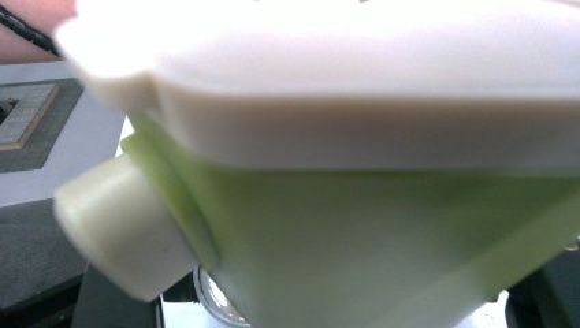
The spot at pixel <73, 167> from the round stub seen at <118, 226>, distance? Round it. Reply in plain English.
A string stretched from the spot at pixel <73, 167> to the round stub seen at <118, 226> would measure 130 cm.

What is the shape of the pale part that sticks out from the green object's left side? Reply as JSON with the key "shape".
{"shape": "cylinder"}

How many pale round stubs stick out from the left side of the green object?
There is one pale round stub sticking out.

Between the spot at pixel <108, 131> and the round stub seen at <118, 226>, what's closest to the camera? Reply in plain English.
Of the spot at pixel <108, 131> and the round stub seen at <118, 226>, nearest the camera position is the round stub seen at <118, 226>.

Which is the far one, the spot at pixel <73, 167> or the spot at pixel <25, 85>? Reply in plain English.
Looking at the spot at pixel <73, 167> and the spot at pixel <25, 85>, the one further back is the spot at pixel <25, 85>.

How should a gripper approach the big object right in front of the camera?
Back away slowly first to get a clear view of it, then close in gently without bumping the part that sticks out at its side.

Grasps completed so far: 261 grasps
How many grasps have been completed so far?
261 grasps

From the camera's point of view, which is nearer: the spot at pixel <62, 141> or the spot at pixel <18, 44>? Reply in plain English.
Of the spot at pixel <62, 141> and the spot at pixel <18, 44>, the shallower in depth is the spot at pixel <18, 44>.

